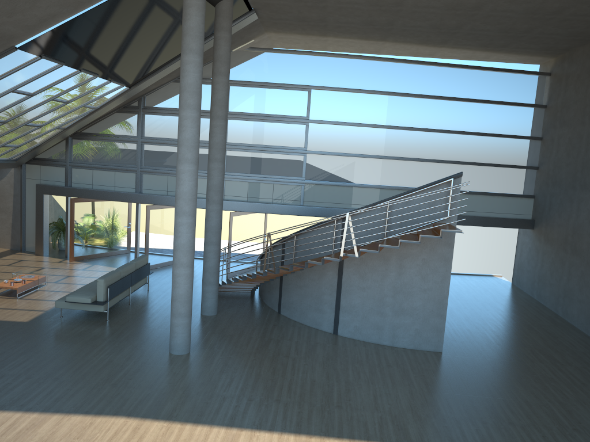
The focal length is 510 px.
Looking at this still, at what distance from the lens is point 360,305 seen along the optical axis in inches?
417

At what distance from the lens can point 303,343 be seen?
10253 mm

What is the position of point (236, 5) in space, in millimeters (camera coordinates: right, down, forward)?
(-1296, -4782, 11323)

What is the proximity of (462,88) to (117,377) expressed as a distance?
40.5ft

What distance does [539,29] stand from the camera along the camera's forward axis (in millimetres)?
12229

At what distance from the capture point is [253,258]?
16354 mm

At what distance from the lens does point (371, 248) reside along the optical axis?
9.37m

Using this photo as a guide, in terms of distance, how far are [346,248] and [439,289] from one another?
202 centimetres

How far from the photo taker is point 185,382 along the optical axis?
821 centimetres

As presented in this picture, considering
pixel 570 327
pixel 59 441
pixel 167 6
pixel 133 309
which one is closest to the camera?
pixel 59 441

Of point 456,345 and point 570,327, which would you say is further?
point 570,327

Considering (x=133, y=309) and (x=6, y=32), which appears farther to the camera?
(x=133, y=309)

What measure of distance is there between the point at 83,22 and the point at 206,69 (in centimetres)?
610

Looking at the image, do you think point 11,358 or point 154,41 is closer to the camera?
point 11,358

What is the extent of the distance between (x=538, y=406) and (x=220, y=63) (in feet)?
28.9

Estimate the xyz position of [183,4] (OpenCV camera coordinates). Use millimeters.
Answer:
(-1873, -3635, 8584)

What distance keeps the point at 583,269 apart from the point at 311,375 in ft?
25.9

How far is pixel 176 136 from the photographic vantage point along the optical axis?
15202mm

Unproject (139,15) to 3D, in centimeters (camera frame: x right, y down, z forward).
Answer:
(-294, -388, 966)

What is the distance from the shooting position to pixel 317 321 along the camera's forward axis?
1115cm

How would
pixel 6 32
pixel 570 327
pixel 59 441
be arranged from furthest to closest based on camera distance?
pixel 570 327
pixel 6 32
pixel 59 441

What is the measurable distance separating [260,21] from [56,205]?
34.6ft

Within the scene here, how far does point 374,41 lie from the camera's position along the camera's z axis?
14650 mm
